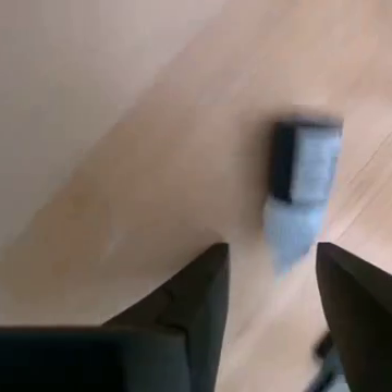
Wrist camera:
Work out how much the end effector should move sideways and vertically to point at the blurred bottle near (298, 186).
A) 0.6 cm to the right / 2.4 cm down
B) 0.6 cm to the right / 2.4 cm up
Answer:
B) 0.6 cm to the right / 2.4 cm up
